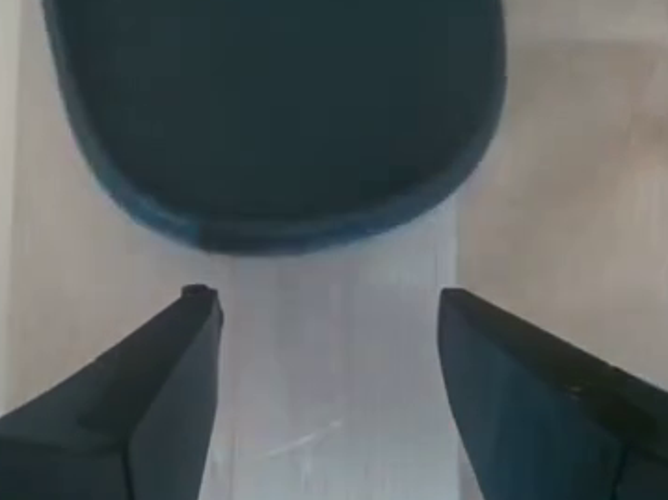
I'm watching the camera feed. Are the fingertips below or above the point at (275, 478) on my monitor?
above

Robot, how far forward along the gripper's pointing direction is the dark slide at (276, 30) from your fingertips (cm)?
3.9 cm

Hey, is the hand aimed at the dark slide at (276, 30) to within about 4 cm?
no

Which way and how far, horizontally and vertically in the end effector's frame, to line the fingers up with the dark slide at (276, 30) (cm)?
0.9 cm to the left, then 5.1 cm up

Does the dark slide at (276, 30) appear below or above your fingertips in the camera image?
above

